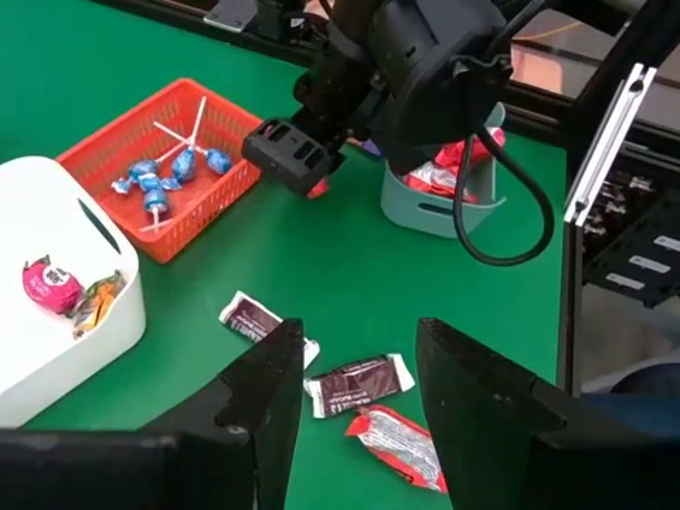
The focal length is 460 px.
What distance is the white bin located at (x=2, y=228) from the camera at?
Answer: ~0.309 m
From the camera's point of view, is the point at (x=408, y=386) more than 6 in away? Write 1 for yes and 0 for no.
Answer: 1
